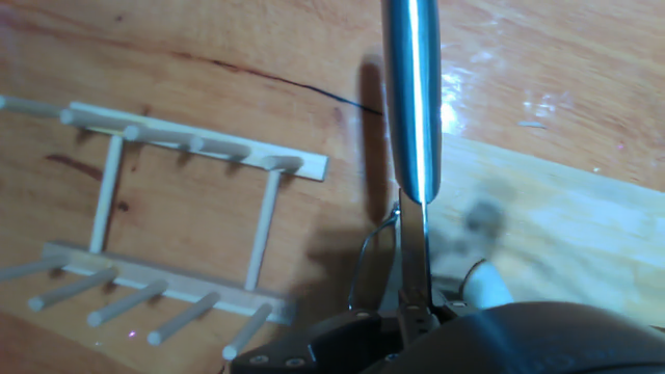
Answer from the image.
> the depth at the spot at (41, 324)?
I'd estimate 40.4cm.
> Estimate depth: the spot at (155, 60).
Close to 39.1cm.
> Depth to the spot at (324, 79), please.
That's 38.0cm.
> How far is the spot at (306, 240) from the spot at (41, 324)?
Roughly 24.2cm.
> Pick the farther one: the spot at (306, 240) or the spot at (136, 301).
The spot at (306, 240) is deeper.
